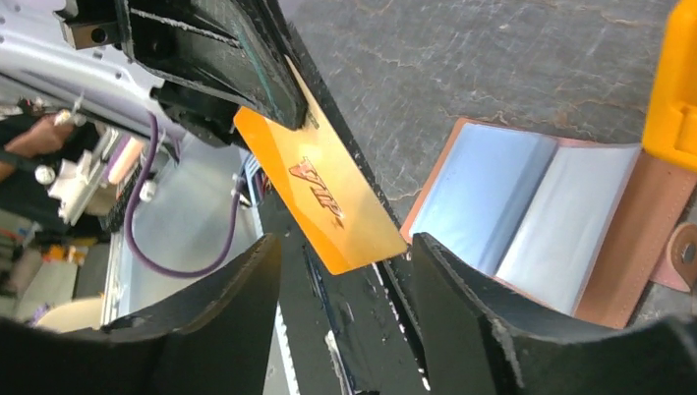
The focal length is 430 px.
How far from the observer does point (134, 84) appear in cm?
39.9

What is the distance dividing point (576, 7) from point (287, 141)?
24.3 cm

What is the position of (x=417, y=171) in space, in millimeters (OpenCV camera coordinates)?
(56, -21, 346)

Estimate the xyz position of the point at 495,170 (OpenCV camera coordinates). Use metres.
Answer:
(0.098, -0.018, 0.280)

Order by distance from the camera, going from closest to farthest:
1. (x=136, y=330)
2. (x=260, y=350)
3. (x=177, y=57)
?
(x=136, y=330)
(x=260, y=350)
(x=177, y=57)

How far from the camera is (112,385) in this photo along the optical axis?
0.157ft

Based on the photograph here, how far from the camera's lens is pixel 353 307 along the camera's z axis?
13.52 inches

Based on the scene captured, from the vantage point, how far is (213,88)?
16.9cm

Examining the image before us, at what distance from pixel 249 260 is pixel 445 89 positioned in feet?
0.939

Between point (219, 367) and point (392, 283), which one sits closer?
point (219, 367)

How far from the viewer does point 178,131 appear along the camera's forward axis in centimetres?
79.0

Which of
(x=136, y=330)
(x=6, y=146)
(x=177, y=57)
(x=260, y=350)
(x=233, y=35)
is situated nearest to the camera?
(x=136, y=330)

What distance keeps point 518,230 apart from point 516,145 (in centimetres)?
5.6

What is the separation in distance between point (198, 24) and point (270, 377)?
32.0cm

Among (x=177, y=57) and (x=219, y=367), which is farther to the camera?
(x=177, y=57)

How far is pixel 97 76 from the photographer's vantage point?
40.4 centimetres

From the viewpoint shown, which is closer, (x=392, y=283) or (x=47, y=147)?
(x=392, y=283)

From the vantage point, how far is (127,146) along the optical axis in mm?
942

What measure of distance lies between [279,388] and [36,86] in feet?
1.903

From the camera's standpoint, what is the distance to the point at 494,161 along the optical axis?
0.283 meters

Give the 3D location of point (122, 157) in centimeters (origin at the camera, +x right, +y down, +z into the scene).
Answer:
(-51.1, -9.0, 95.6)

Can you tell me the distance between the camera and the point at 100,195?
1.273m

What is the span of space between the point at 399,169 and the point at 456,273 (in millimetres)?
265
